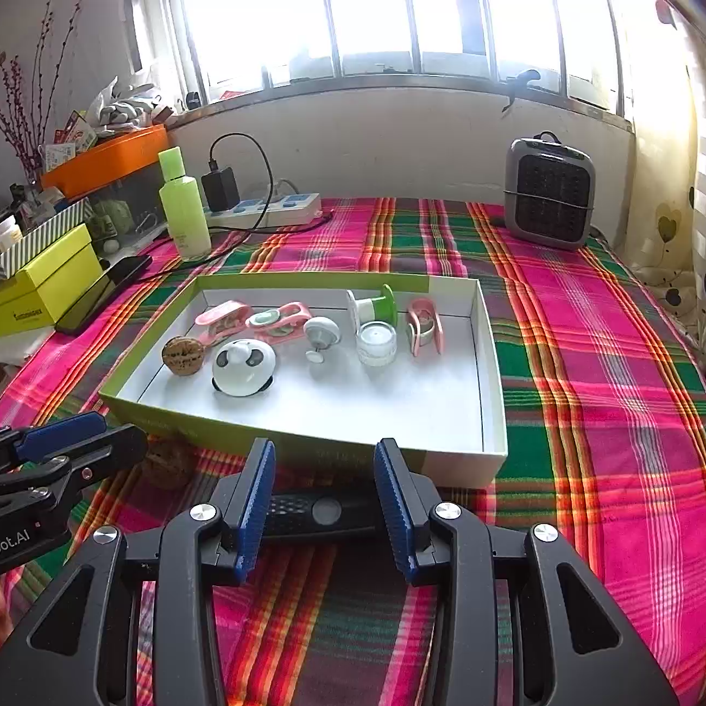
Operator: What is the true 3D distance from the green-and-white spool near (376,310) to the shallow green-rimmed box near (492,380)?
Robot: 0.097m
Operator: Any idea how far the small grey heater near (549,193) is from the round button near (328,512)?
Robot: 0.404m
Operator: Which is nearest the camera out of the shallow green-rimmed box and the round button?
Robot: the round button
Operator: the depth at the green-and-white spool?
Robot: 0.231m
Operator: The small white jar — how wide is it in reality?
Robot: 0.027m
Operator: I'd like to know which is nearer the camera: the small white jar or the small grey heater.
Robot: the small white jar
